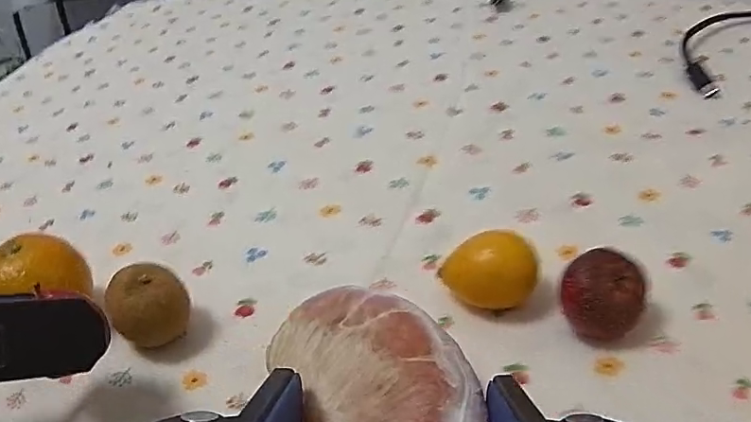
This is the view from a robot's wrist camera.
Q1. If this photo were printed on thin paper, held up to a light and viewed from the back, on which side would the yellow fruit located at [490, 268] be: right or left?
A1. left

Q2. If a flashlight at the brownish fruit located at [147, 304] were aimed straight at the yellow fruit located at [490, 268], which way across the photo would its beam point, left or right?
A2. right

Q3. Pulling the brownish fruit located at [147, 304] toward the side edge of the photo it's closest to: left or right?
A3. left

